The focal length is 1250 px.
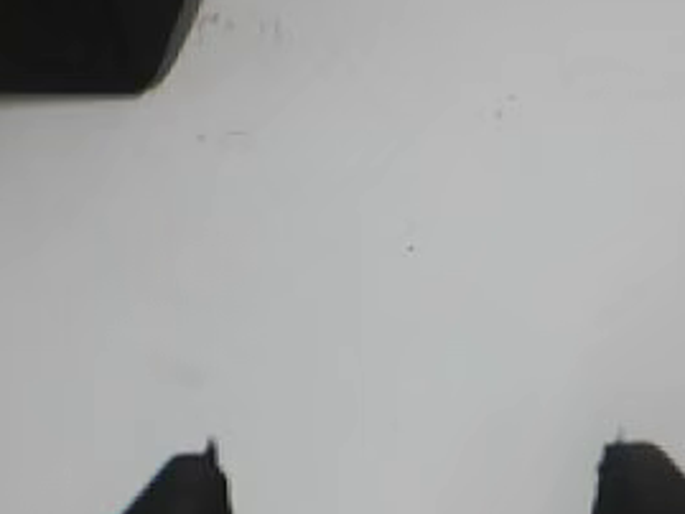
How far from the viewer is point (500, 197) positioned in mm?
411

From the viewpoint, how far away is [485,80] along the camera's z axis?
1.453 ft

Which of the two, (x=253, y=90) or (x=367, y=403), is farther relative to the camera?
(x=253, y=90)

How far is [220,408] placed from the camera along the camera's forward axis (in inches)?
14.80

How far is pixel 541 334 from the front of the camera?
1.243ft

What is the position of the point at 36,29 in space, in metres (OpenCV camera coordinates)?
(-0.103, -0.077, 0.434)

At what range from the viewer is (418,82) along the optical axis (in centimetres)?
44.6

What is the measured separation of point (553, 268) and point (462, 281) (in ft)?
0.097

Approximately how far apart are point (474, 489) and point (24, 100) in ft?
0.731

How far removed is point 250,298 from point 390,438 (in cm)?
6.8

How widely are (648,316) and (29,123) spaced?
8.95 inches

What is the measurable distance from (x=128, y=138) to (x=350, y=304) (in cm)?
10.8

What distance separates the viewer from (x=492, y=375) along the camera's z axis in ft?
1.222

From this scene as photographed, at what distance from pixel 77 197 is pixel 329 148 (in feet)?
0.284

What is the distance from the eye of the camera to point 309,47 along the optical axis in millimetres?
462

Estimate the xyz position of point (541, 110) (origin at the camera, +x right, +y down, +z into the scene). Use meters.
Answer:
(0.069, -0.051, 0.432)

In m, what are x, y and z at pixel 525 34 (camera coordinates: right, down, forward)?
(0.067, -0.081, 0.454)

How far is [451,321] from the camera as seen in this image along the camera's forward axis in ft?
1.262

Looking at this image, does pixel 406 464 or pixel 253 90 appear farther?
pixel 253 90

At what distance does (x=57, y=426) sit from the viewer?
379 mm
